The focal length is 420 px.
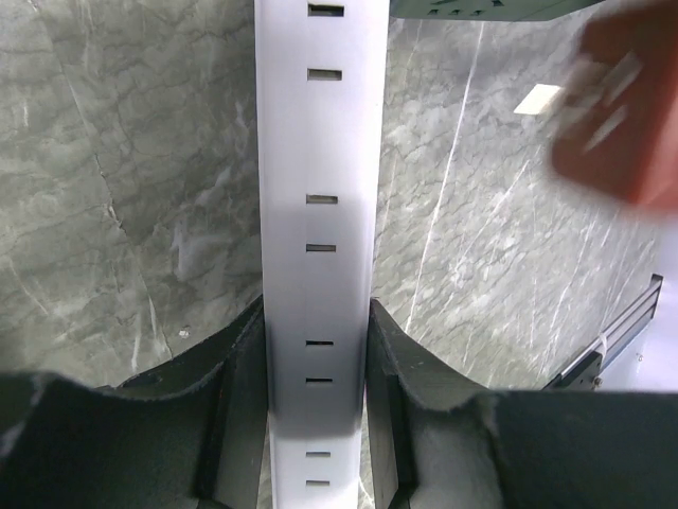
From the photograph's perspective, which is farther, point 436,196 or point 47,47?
point 436,196

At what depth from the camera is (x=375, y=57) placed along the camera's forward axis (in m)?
0.094

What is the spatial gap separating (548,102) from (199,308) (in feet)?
0.852

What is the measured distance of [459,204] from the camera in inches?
9.99

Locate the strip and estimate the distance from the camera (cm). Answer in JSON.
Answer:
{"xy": [321, 213], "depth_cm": 10.5}

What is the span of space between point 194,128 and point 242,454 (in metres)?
0.110

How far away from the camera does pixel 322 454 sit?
5.17 inches

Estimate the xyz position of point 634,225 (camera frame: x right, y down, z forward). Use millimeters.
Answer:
(332, -36, 459)

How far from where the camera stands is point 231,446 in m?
0.083

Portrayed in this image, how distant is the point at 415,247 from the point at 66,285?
172 mm

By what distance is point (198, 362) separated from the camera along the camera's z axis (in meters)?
0.087

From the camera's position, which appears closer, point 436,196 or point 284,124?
point 284,124

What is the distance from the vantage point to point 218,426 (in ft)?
0.243

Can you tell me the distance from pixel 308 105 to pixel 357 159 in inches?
0.67

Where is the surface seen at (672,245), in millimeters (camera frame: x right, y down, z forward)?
(459, -16, 562)

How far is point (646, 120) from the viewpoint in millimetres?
102

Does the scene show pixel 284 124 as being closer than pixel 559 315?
Yes

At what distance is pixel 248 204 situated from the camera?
16.9 cm
